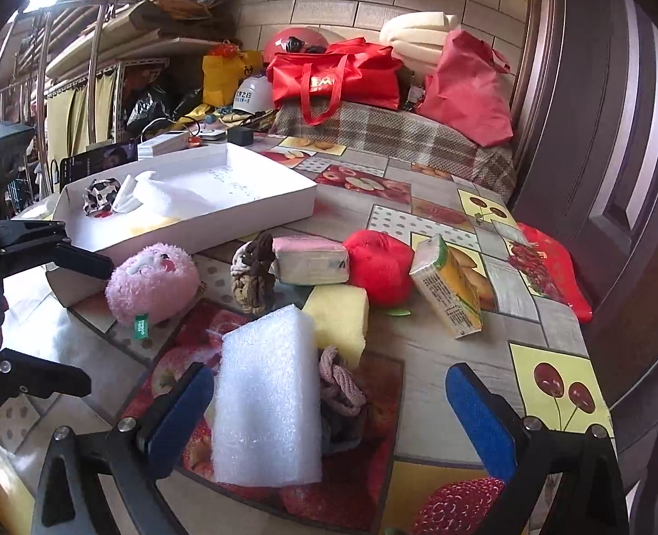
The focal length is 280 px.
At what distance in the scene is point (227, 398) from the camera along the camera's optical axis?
121 millimetres

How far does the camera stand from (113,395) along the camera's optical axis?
12.3 centimetres

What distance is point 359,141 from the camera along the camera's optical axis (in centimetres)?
75.6

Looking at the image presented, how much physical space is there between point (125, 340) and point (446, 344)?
0.813ft

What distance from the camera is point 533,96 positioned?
0.550 m

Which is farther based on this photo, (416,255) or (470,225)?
(470,225)

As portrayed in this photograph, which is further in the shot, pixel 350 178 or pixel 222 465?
pixel 350 178

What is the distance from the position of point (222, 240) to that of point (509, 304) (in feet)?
1.000

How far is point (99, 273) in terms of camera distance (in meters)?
0.156

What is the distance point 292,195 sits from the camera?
0.290 metres

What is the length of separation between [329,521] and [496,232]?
459mm

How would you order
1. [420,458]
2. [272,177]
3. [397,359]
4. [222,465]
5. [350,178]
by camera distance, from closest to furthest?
[222,465]
[420,458]
[397,359]
[272,177]
[350,178]

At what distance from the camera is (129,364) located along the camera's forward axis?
5.68 inches

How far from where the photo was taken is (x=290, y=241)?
20.4cm

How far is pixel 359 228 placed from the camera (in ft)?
1.097

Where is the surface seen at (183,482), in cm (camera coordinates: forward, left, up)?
(9.6, 7.6, -10.9)

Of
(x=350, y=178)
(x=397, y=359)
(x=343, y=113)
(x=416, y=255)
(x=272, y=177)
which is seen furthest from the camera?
(x=343, y=113)

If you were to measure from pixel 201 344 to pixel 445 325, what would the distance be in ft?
0.606

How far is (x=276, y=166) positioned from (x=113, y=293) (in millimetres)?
267

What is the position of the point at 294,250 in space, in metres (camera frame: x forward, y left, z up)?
(0.187, 0.023, 0.012)

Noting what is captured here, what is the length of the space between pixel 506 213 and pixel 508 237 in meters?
0.127

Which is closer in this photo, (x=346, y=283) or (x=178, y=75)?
(x=346, y=283)

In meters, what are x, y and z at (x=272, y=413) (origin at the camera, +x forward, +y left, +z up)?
(0.108, 0.025, -0.063)
